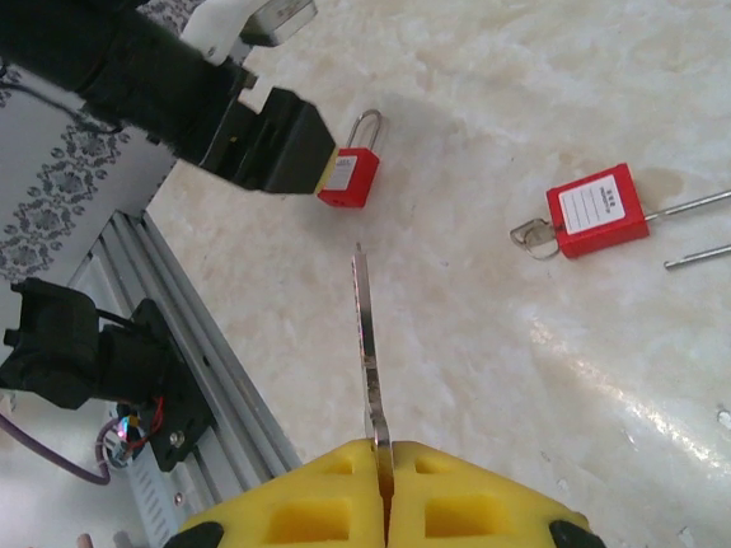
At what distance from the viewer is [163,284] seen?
22.57 inches

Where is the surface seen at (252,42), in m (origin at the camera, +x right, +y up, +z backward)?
(-0.070, 0.143, -0.311)

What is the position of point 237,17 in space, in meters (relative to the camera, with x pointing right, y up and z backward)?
(-0.072, 0.144, -0.281)

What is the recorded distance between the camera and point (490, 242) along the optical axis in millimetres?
325

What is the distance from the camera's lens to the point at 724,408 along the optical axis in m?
0.22

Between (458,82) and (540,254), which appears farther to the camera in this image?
(458,82)

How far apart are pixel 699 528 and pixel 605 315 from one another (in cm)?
10.5

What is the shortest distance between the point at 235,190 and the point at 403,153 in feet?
0.71

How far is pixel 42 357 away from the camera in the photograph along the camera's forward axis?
0.38 m

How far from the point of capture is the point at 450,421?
0.30m

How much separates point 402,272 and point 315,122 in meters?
0.12

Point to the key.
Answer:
(366, 338)

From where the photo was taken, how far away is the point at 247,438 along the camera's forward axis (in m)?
0.40

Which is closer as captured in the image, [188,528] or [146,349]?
[188,528]

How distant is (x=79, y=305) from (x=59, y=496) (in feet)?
0.89

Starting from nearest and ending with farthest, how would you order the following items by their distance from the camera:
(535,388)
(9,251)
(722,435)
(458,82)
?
(722,435)
(535,388)
(458,82)
(9,251)

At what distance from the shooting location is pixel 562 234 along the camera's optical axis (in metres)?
0.28

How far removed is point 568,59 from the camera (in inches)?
13.19
